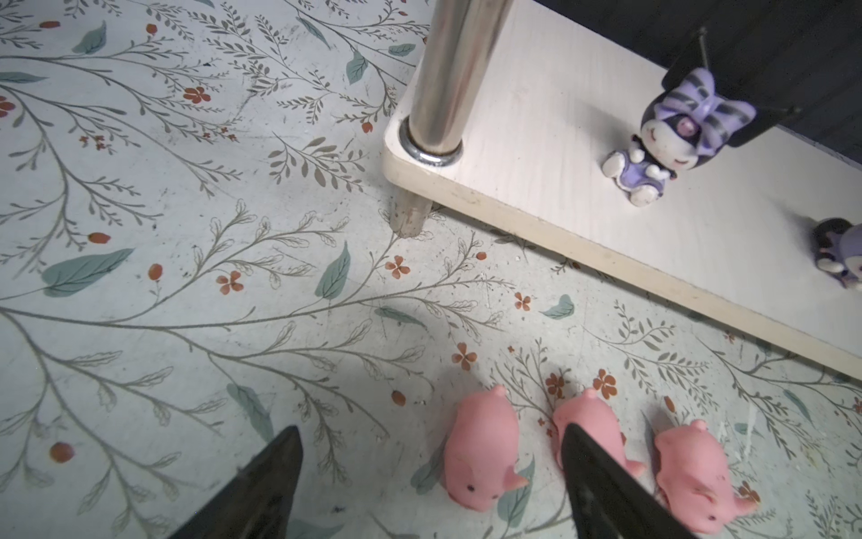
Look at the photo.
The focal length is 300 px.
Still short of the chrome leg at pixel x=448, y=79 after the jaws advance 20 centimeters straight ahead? No
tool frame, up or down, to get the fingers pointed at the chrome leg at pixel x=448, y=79 Up
